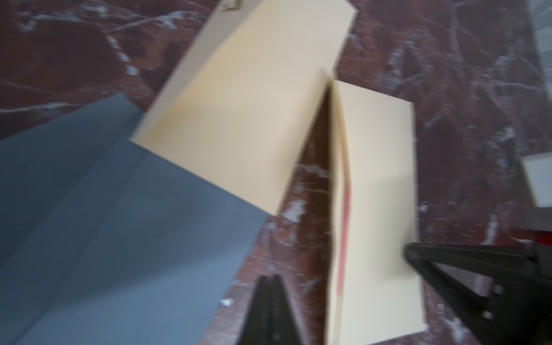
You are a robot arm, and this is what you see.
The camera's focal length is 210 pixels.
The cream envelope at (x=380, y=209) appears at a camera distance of 20.5 cm.
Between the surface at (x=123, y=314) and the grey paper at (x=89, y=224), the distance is 5.3 cm.
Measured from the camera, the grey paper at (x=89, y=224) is 11.7 cm away.
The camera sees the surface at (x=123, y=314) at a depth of 11.9 cm.
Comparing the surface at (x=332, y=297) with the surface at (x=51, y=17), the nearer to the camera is the surface at (x=51, y=17).
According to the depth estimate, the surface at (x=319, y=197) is 18.0 cm from the camera.
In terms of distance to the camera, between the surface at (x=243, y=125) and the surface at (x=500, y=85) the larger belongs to the surface at (x=500, y=85).
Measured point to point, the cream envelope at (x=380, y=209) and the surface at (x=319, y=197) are 7.1 cm apart.
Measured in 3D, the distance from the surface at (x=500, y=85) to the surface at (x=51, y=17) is 53.1 cm.
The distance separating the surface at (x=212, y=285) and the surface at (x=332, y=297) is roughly 9.8 cm.
